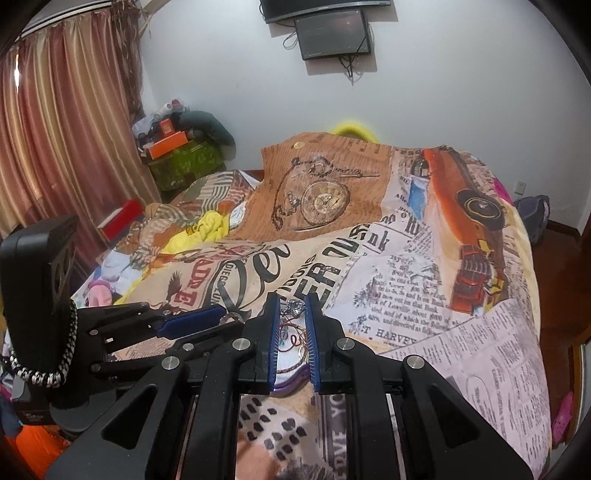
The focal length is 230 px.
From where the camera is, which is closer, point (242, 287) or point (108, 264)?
point (242, 287)

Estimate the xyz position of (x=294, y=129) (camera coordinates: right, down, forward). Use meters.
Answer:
(0.047, -0.765, 1.391)

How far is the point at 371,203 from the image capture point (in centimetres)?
46.7

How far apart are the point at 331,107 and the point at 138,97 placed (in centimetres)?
174.2

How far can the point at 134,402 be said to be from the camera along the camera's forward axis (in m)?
0.045

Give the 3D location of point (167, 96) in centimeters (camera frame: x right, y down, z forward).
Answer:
(-107.2, -131.9, 151.8)

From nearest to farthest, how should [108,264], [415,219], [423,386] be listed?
[423,386], [415,219], [108,264]

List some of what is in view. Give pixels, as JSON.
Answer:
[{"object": "small silver charm", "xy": [294, 305]}]

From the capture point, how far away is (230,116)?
1.484 m

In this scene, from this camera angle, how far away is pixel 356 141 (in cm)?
71.8

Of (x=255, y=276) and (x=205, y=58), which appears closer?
(x=255, y=276)

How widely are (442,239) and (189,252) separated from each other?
526 mm

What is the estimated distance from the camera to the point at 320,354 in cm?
7.5

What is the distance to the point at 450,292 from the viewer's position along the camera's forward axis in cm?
23.7

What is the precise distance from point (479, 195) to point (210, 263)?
668 millimetres

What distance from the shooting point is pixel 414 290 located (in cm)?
25.5

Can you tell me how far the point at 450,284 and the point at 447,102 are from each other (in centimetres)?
124.3

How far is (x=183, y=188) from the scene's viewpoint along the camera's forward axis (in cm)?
151.3
